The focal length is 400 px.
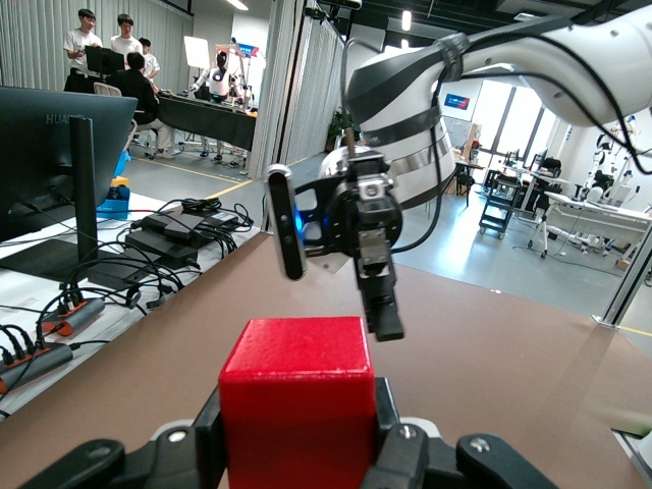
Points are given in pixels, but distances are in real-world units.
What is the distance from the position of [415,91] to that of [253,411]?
15.04 inches

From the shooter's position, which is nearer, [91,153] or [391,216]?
[391,216]

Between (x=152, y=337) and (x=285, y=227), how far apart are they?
49.7 centimetres

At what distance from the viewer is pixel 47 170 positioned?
857mm

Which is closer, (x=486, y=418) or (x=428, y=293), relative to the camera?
(x=486, y=418)

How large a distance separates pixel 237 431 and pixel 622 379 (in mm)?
1153

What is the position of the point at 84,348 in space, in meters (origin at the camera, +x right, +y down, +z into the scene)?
(-0.418, 0.170, 0.667)

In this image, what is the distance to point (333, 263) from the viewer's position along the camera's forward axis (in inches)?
17.09

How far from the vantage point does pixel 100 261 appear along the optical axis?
865 millimetres

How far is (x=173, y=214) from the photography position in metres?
1.233

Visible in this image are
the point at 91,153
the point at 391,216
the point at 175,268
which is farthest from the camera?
the point at 175,268

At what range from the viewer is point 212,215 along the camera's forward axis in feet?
4.381

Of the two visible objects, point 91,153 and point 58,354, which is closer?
point 58,354

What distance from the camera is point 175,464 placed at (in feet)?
0.330

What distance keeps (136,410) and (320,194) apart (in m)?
0.433

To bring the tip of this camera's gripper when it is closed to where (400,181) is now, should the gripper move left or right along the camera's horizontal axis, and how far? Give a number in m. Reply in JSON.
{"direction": "right", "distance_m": 0.092}

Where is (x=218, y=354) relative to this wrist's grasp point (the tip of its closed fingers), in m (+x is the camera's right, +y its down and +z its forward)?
(-0.196, 0.133, 0.568)

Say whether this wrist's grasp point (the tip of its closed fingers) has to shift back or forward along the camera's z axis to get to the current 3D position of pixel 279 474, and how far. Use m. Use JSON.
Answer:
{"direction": "back", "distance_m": 0.032}

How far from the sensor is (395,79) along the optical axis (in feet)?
1.352

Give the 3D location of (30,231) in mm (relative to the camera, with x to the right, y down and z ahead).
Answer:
(-681, -39, 890)

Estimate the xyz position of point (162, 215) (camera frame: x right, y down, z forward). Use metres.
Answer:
(-0.507, -0.102, 1.195)

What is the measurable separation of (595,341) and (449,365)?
58.1 centimetres

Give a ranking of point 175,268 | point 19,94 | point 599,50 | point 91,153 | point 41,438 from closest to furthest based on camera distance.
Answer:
point 599,50 → point 41,438 → point 19,94 → point 91,153 → point 175,268

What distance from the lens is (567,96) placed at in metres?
0.425

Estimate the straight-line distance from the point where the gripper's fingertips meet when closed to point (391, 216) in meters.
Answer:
0.231

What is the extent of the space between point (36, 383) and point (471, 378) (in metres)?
0.781

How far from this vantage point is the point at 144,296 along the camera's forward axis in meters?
0.858
